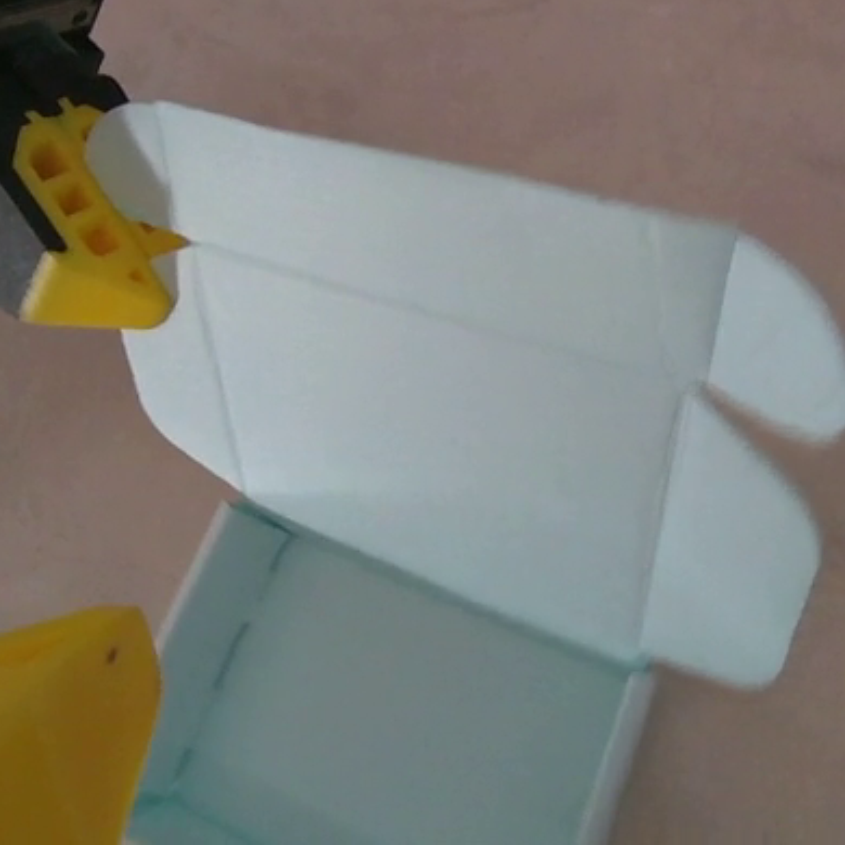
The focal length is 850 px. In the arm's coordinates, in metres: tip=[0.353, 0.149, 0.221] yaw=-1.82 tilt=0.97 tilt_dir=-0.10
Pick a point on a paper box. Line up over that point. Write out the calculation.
Paper box: at (447, 373)
Going straight down, the gripper lands at: (645, 737)
Offset right in the image: about -0.035 m
Offset up in the image: about 0.082 m
Image right, in the arm's axes = (cos(yaw), sin(yaw)) = (cos(-1.82), sin(-1.82)) = (-0.247, -0.969)
Image up, in the arm's axes = (-sin(yaw), cos(yaw)) = (0.969, -0.247)
Move = offset right * image right + offset up * image up = -0.035 * (-0.247, -0.969) + 0.082 * (0.969, -0.247) = (0.088, 0.014) m
Goal = tip + move = (0.353, 0.149) + (0.088, 0.014) = (0.441, 0.163) m
Length of the move = sqrt(0.088^2 + 0.014^2) = 0.089 m
Lined up before moving (within 0.02 m)? 0.089 >= 0.02, so no
